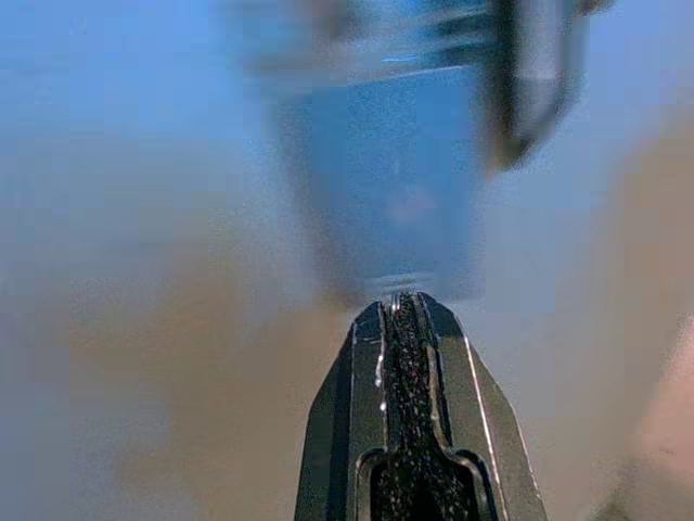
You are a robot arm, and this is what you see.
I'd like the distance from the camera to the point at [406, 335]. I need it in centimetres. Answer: Maybe 8.6 cm.
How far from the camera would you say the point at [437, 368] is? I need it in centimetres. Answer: Approximately 7.7 cm.
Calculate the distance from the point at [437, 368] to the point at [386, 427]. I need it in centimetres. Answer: Straight line: 1.4 cm.
